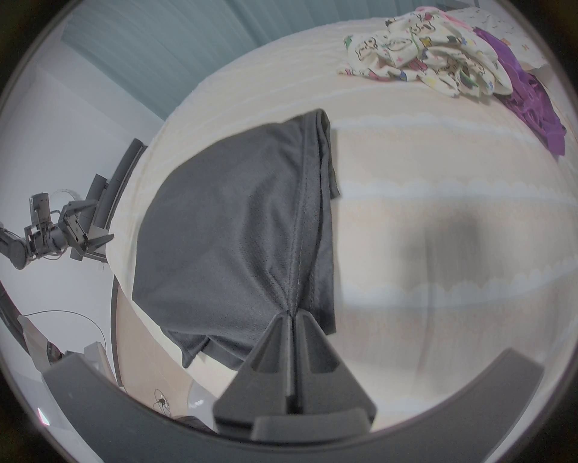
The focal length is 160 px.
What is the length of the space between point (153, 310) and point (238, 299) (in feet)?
0.459

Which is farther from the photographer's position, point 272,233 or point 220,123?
point 220,123

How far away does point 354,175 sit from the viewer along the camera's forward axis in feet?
0.379

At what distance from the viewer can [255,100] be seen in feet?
0.767

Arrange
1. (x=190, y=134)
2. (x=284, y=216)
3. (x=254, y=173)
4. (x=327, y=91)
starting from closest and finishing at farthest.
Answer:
(x=284, y=216) < (x=254, y=173) < (x=327, y=91) < (x=190, y=134)

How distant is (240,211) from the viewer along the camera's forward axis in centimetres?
12.8

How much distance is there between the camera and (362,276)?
0.305 ft

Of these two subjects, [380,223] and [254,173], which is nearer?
[380,223]

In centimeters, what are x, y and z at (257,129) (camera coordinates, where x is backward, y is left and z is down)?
(-15.8, 3.6, -11.8)

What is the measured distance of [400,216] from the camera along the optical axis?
0.306ft

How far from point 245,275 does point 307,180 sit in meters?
0.084

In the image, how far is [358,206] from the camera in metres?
0.108

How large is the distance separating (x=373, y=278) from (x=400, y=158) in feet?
0.319

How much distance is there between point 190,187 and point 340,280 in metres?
0.199

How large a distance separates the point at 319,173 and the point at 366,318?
4.16 inches

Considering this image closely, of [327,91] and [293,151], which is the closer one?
[293,151]

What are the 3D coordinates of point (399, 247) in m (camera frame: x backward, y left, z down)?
(-0.088, -0.072, 0.010)

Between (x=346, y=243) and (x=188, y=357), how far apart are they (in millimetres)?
171

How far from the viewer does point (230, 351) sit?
3.80 inches

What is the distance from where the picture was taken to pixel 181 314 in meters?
0.124

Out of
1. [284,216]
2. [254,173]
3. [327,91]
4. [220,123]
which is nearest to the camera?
[284,216]

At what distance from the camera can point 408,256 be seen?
8.4 cm

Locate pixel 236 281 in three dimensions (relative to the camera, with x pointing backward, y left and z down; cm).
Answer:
(-11.3, 4.0, 3.8)
